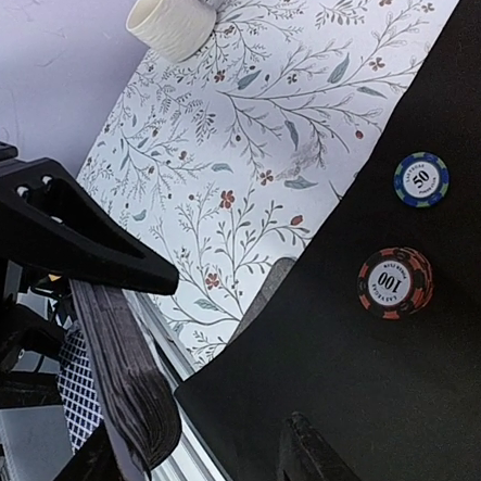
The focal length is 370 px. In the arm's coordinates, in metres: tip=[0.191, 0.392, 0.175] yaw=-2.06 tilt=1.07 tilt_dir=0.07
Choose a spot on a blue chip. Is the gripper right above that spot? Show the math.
Blue chip: pixel (421, 176)
Going straight down, the gripper lands at: (203, 431)
Gap right in the image ≈ 0.054 m
Gap up in the image ≈ 0.133 m
Image right, in the arm's axes = (cos(yaw), sin(yaw)) = (cos(-2.06), sin(-2.06)) = (-0.470, -0.883)
Image up, in the arm's axes = (-sin(yaw), cos(yaw)) = (0.883, -0.470)
Move = gap right · image right + gap up · image up = 0.054 · (-0.470, -0.883) + 0.133 · (0.883, -0.470) = (0.092, -0.110) m
Goal = tip + move = (0.191, 0.392) + (0.092, -0.110) = (0.283, 0.282) m
Distance to move = √(0.092² + (-0.110)²) = 0.143 m
Lined up (within 0.02 m)? 0.143 ≥ 0.02, so no
